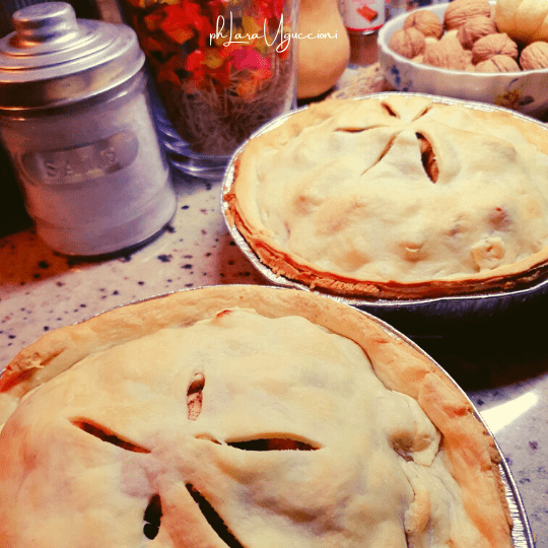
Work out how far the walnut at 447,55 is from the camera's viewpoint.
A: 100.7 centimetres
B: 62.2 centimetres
B: 62.2 centimetres

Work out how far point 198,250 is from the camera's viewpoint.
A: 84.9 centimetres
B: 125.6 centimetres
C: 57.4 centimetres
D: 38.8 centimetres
C: 57.4 centimetres

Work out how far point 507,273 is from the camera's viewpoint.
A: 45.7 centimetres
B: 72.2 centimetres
A: 45.7 centimetres

